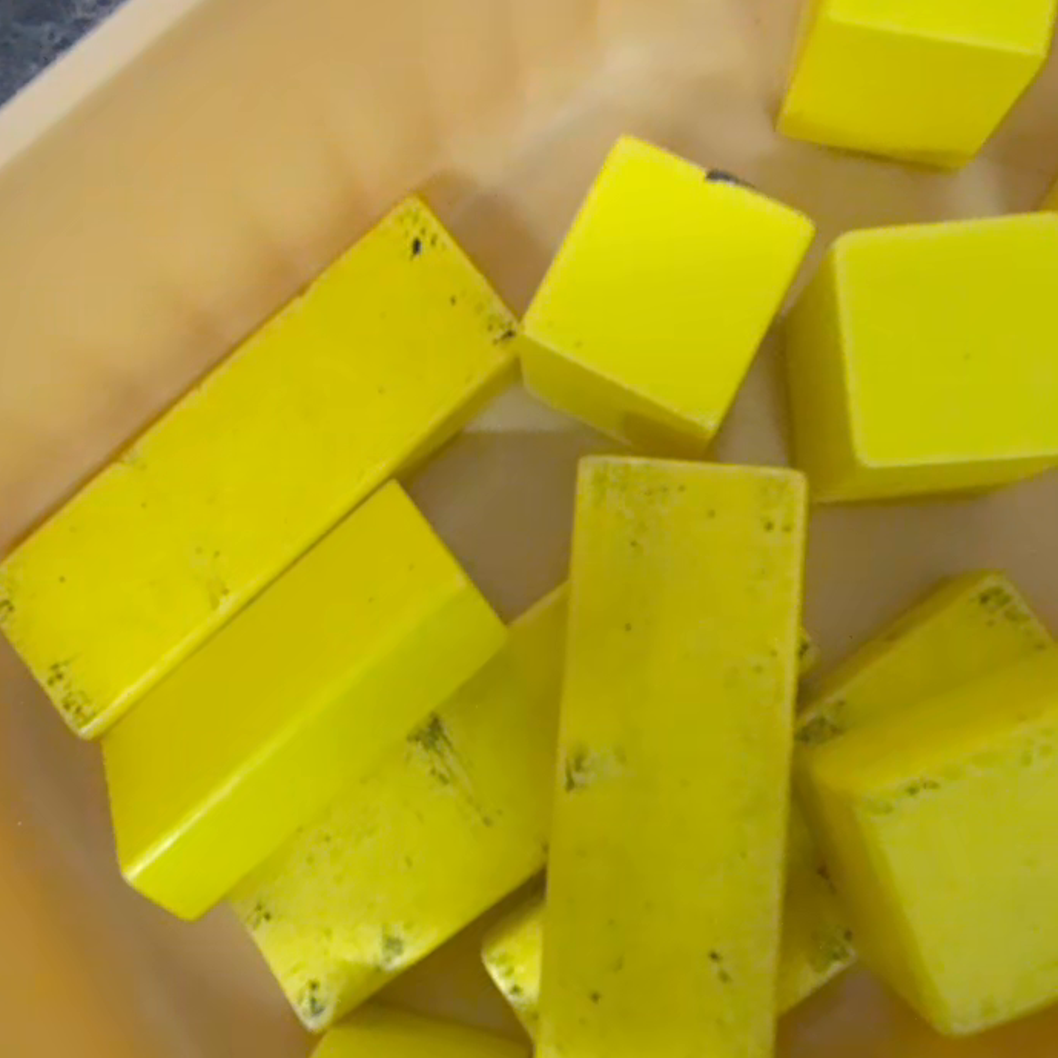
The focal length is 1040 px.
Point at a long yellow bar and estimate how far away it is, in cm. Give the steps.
Pixel: (690, 539)
Opposite edges: (552, 835), (783, 852)
Apparent size = sqrt((783 - 552)^2 + (852 - 835)^2) = 232 px
Physical size ≈ 2.9 cm
Depth = focal length * physical size / apparent size = 1040 * 2.9 / 232 = 13.0 cm
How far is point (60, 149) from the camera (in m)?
0.121
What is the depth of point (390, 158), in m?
0.163
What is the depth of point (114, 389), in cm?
16.5
